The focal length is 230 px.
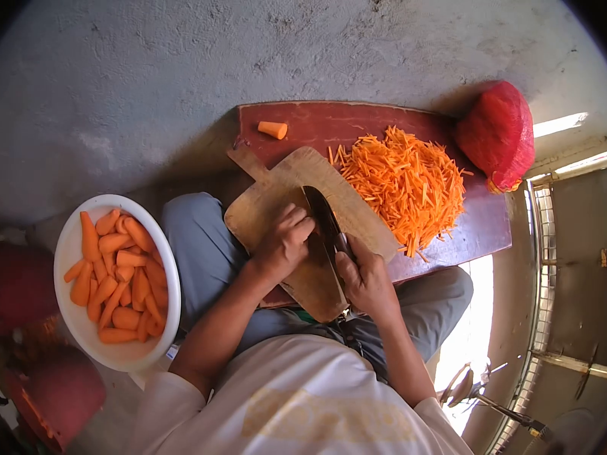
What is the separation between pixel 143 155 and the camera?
56.8 centimetres

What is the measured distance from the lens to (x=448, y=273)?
0.467 metres

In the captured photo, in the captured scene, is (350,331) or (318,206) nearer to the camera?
(318,206)

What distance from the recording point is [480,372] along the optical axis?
0.933m

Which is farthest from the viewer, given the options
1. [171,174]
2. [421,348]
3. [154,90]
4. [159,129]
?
[171,174]

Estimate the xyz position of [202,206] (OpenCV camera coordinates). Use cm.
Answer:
(-18.0, -3.8, 38.7)

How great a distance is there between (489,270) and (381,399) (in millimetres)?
1332

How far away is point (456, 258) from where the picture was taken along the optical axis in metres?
0.525

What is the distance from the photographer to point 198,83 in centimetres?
36.1

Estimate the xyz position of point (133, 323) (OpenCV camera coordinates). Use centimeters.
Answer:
(-39.7, 22.0, 39.8)

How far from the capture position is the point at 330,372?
10.98 inches

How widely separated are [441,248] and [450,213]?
0.093 meters

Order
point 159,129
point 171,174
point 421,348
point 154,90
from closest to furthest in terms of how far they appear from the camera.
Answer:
point 154,90, point 421,348, point 159,129, point 171,174

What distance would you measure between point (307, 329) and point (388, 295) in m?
0.198

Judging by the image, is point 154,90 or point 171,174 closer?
point 154,90

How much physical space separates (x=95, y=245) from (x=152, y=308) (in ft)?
0.670

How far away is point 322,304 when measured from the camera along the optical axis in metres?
0.426

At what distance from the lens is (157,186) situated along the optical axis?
82.2 centimetres

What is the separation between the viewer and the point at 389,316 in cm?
31.3

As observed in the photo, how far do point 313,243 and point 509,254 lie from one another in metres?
1.608

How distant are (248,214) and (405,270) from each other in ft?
1.193

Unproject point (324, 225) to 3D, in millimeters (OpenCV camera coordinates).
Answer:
(39, -4, 439)

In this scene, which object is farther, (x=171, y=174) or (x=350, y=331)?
(x=171, y=174)
